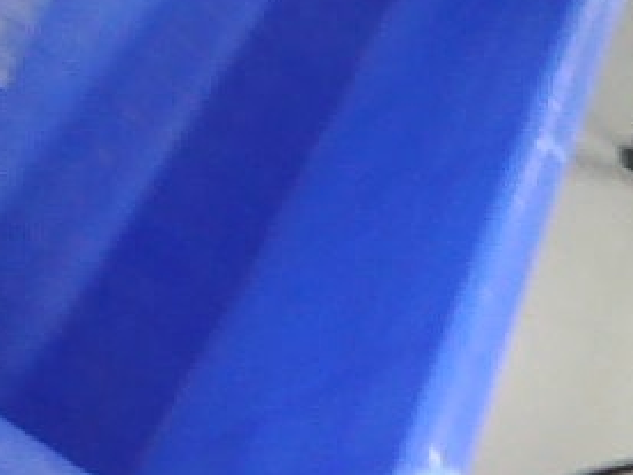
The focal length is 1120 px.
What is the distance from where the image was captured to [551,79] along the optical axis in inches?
11.31

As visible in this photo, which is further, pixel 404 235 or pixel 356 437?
pixel 404 235

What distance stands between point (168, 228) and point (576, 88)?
0.166 m

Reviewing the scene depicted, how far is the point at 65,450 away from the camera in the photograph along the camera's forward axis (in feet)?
1.156

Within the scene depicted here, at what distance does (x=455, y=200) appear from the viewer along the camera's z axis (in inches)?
11.24

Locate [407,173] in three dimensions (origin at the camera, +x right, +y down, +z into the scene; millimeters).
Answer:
(27, -19, 331)

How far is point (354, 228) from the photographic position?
0.342 metres

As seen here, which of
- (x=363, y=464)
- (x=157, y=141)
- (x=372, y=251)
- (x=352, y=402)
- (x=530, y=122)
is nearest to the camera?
(x=363, y=464)

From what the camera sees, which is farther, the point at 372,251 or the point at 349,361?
the point at 372,251

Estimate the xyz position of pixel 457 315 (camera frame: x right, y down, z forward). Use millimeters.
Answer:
(30, 17, 243)

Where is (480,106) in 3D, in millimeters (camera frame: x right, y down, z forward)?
(46, -37, 315)

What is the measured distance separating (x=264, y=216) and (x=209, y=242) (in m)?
0.026

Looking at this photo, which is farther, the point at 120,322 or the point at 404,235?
the point at 120,322

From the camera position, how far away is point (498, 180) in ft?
0.883

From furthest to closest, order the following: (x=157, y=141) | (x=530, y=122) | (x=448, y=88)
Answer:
1. (x=157, y=141)
2. (x=448, y=88)
3. (x=530, y=122)

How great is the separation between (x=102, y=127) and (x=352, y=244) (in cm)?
12.0

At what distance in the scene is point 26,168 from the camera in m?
0.382

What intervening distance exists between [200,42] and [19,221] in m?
0.111

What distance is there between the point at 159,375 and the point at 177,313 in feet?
0.077

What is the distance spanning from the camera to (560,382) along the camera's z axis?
1.434 meters

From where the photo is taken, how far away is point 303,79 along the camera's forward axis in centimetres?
45.6

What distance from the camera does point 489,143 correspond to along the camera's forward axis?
291 millimetres

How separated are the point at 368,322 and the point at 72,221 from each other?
0.468 ft
